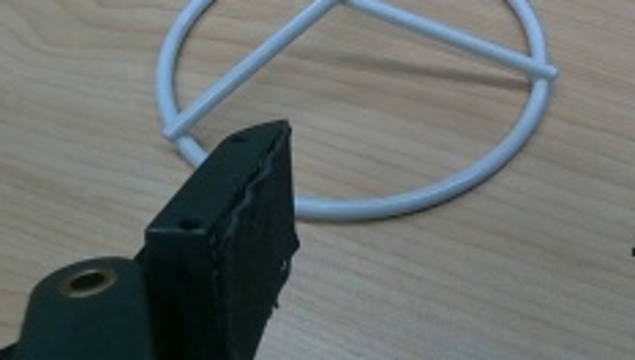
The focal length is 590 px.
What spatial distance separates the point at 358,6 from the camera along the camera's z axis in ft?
0.65

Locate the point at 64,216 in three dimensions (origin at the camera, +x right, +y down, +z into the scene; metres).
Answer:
(-0.071, 0.010, 0.185)

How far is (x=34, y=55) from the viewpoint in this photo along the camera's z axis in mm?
228

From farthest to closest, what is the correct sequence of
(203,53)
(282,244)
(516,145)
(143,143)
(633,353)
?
(203,53), (143,143), (516,145), (633,353), (282,244)

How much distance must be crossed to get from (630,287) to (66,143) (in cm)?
17.4

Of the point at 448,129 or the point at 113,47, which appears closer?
the point at 448,129

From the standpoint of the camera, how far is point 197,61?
0.22m

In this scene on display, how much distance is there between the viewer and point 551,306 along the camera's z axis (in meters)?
0.15

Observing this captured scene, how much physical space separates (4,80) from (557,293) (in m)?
0.20

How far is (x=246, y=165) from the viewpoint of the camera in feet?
0.28

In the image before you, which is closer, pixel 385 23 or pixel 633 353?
pixel 633 353

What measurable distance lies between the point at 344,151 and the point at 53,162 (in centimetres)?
8.9

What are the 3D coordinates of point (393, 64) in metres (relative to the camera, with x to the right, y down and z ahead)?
(0.027, -0.041, 0.204)

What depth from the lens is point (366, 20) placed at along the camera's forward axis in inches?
8.62

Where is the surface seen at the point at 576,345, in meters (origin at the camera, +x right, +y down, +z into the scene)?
(0.064, 0.041, 0.143)

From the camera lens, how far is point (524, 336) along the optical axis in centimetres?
14.6

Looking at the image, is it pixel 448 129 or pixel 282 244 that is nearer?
pixel 282 244

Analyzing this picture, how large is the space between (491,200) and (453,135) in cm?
2.6

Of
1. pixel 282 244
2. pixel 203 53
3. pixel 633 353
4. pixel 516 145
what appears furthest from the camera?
pixel 203 53

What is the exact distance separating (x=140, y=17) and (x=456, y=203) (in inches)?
5.61

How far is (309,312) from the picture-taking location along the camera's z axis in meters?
0.16

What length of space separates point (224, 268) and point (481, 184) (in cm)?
11.7

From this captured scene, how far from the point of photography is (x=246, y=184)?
82mm
